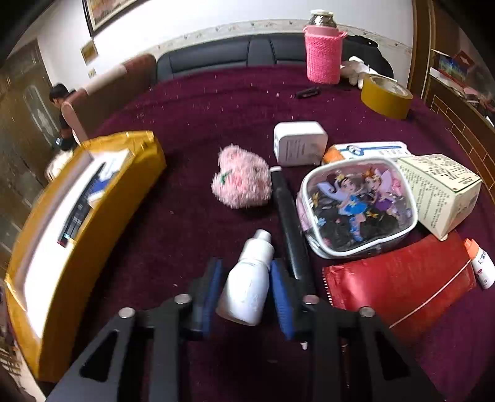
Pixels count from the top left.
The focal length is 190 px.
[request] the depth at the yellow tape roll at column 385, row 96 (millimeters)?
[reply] Approximately 213 millimeters
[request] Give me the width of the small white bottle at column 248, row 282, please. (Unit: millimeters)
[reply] Approximately 23 millimeters
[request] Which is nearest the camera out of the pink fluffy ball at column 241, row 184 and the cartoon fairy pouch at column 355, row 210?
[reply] The cartoon fairy pouch
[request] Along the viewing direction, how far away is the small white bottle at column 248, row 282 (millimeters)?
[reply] Approximately 100 millimeters
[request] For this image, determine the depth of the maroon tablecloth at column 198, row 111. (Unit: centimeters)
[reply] Approximately 29.9 centimeters
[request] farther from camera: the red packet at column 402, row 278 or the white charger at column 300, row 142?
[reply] The white charger
